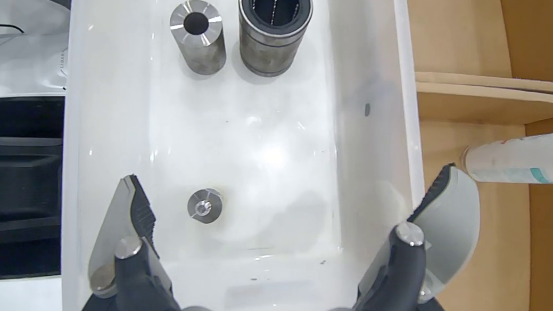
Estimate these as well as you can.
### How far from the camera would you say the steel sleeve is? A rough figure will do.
approximately 19 cm

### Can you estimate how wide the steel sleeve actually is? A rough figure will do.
approximately 4 cm

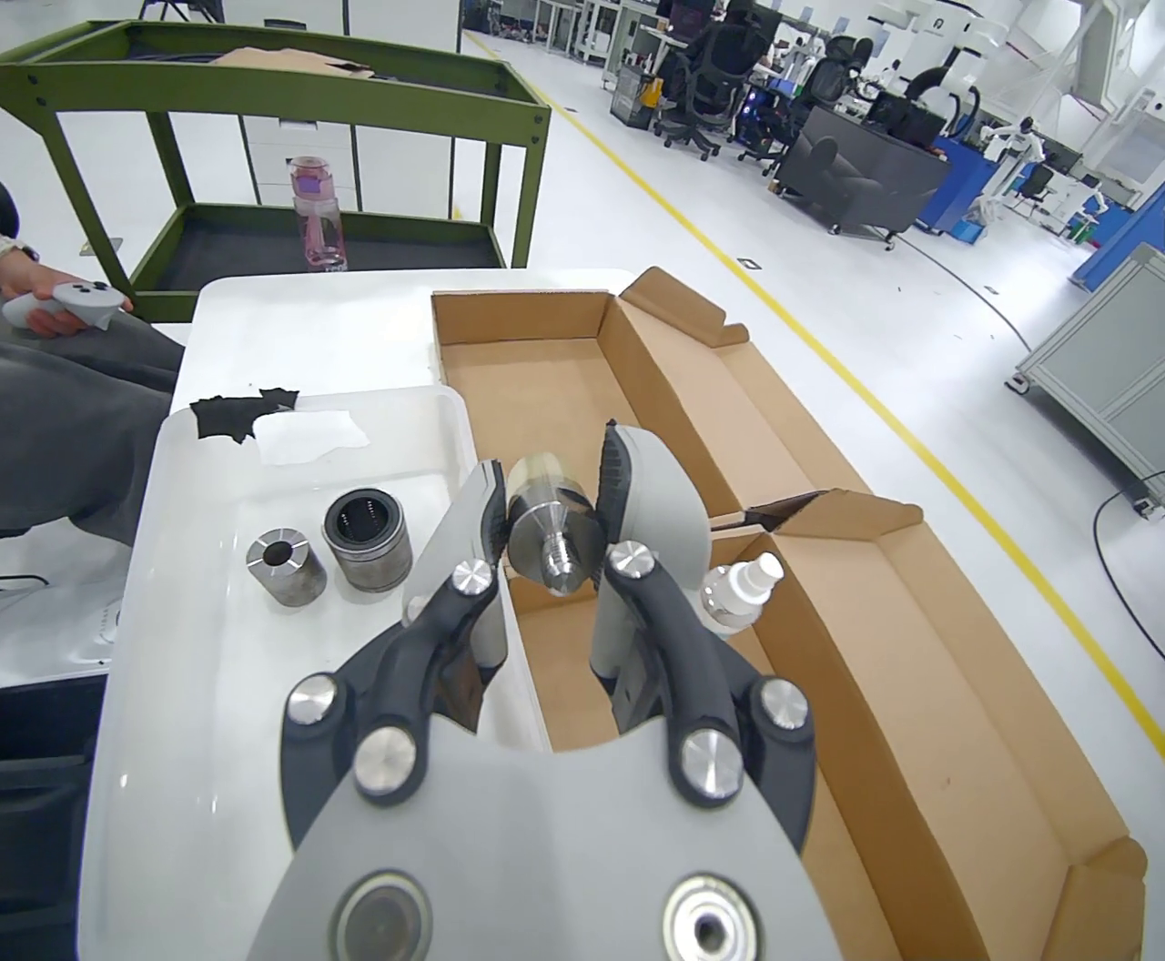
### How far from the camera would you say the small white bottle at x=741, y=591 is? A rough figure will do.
approximately 25 cm

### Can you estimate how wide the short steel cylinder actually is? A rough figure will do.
approximately 4 cm

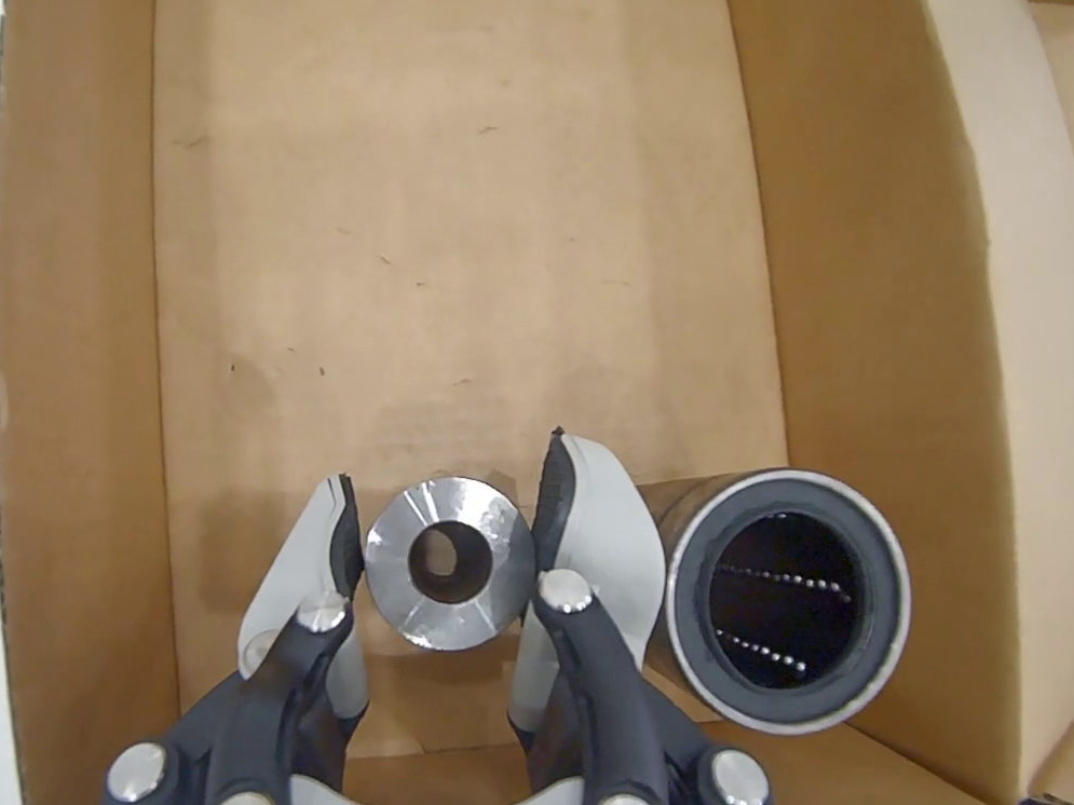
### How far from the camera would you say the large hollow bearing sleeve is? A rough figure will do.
approximately 12 cm

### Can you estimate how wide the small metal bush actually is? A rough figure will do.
approximately 4 cm

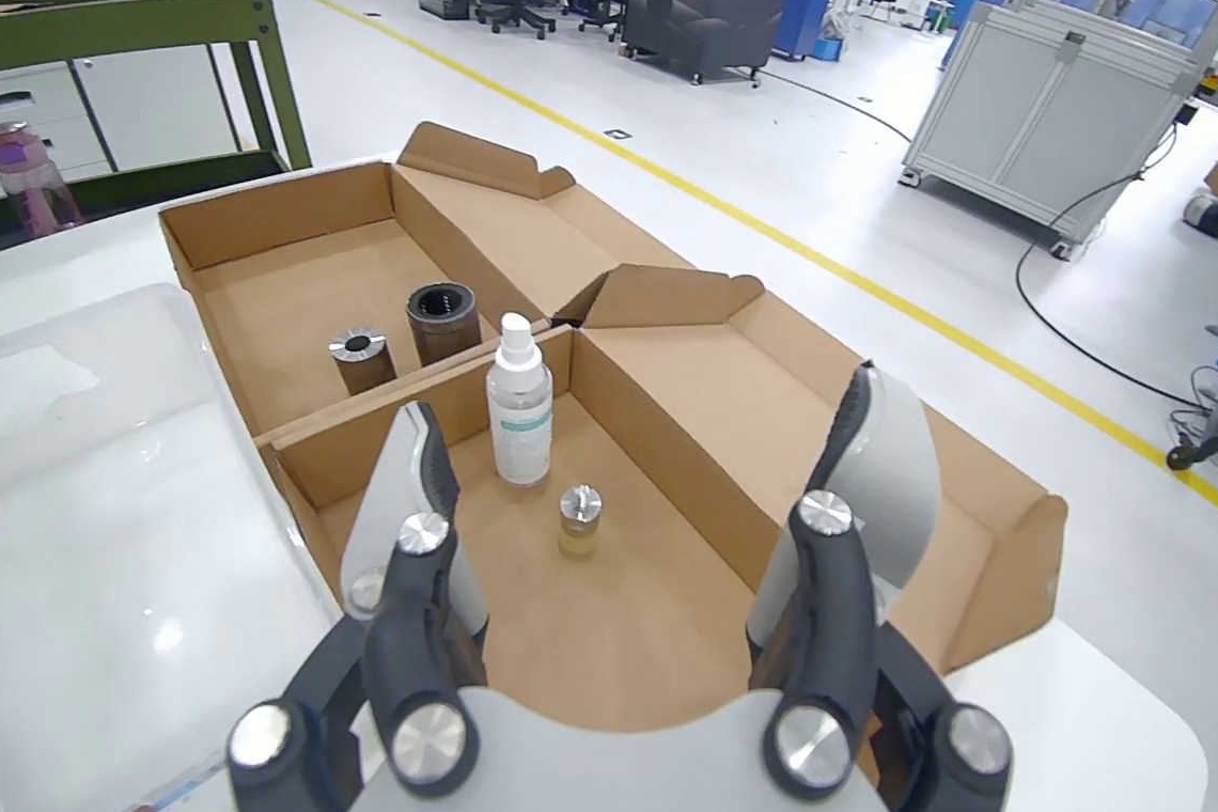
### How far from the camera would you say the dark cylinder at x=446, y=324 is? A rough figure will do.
approximately 38 cm

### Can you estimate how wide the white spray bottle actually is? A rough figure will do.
approximately 4 cm

